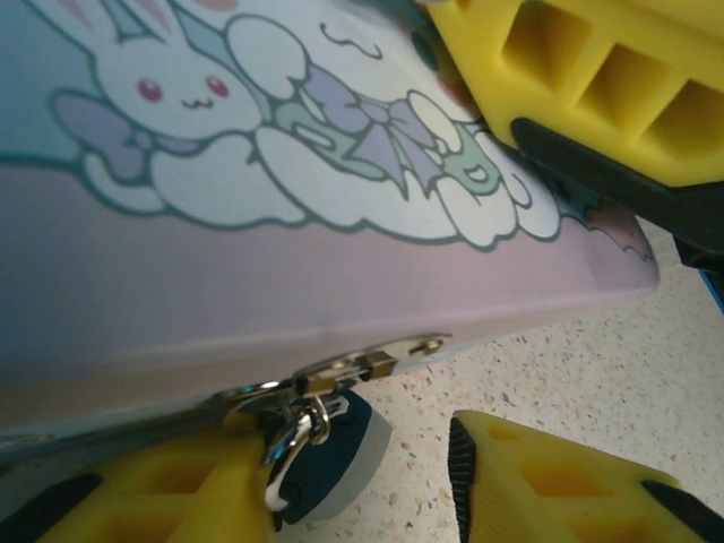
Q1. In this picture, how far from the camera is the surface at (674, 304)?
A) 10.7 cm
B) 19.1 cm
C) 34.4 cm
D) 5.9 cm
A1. C)

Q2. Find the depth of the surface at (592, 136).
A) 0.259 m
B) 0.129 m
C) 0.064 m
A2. C)

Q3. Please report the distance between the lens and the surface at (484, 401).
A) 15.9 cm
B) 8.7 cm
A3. A)

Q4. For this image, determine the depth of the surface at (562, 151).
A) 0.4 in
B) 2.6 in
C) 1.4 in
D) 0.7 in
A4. B)

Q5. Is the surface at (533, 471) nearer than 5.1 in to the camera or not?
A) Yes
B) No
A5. A)

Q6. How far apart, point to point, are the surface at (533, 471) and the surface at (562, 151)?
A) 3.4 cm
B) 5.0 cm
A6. B)

